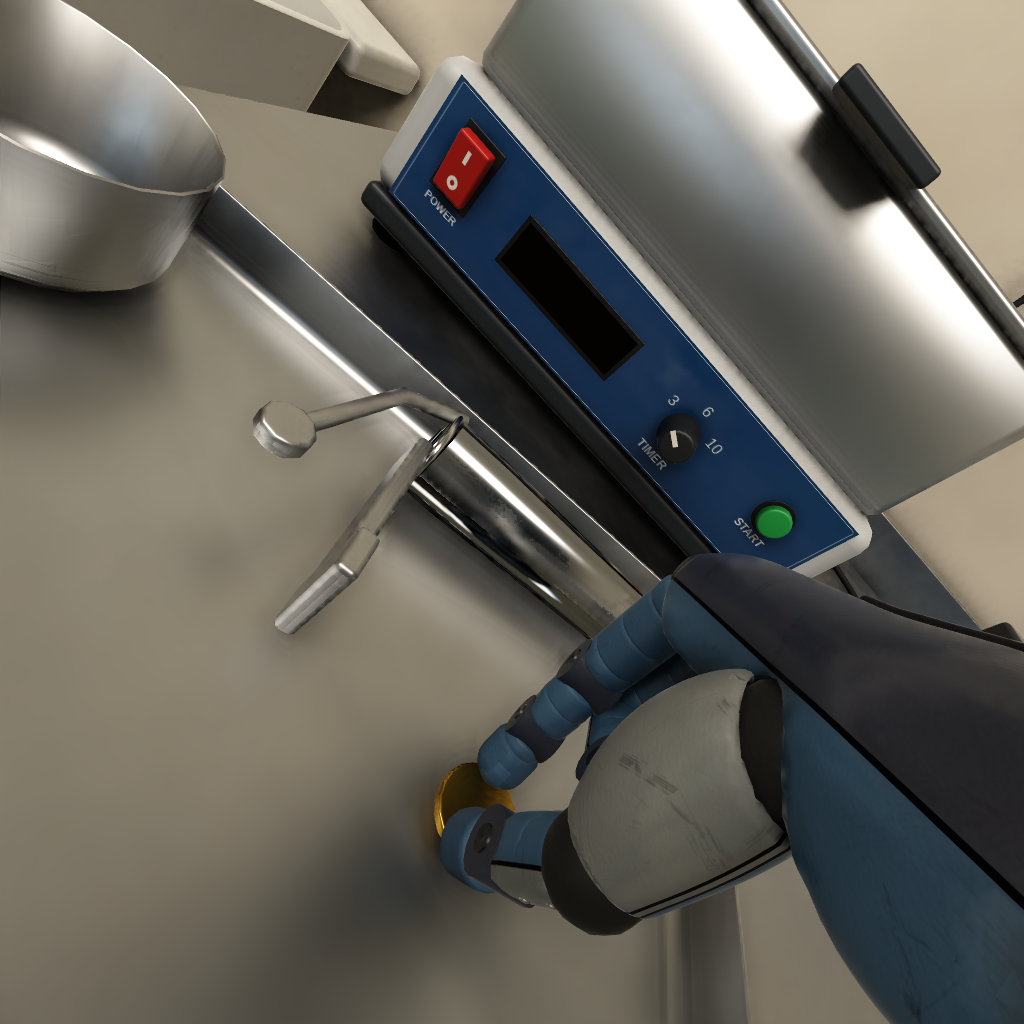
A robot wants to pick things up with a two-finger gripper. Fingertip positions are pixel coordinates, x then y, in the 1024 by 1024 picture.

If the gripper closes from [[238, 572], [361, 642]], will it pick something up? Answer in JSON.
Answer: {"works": true}

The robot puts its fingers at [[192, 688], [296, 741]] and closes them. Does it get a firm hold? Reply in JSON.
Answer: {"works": false, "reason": "misses"}

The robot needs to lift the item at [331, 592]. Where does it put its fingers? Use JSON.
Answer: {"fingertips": [[258, 575], [349, 629]]}

